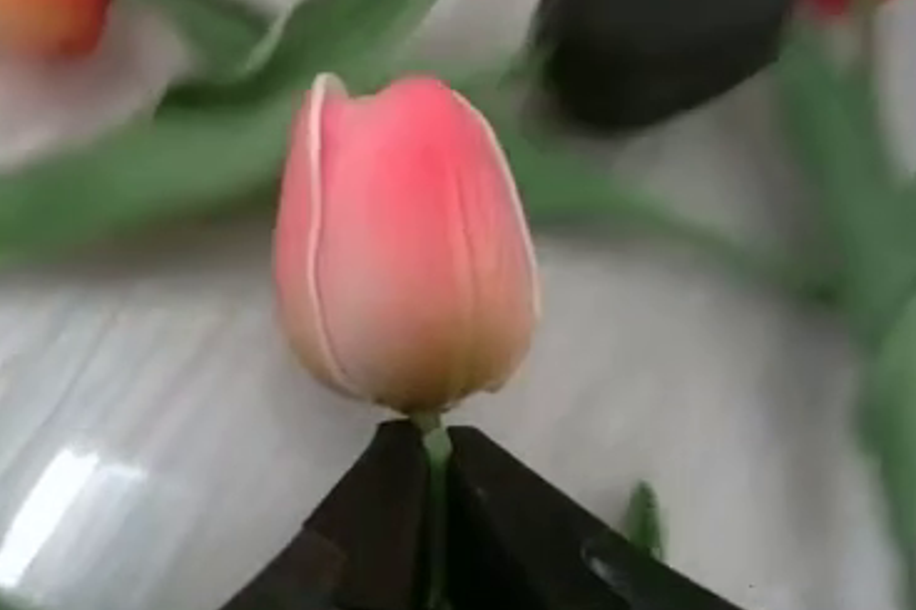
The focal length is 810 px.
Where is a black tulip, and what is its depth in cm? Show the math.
Pixel: (663, 11)
Opposite edges: (540, 56), (795, 2)
Apparent size = sqrt((795 - 540)^2 + (56 - 2)^2) = 261 px
True size ≈ 4.3 cm
Depth = focal length * true size / apparent size = 810 * 4.3 / 261 = 13.3 cm
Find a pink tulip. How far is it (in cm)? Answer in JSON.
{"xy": [404, 245], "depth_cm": 9.6}
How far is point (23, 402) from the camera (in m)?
0.127
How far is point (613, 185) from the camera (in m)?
0.147
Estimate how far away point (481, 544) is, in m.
0.079
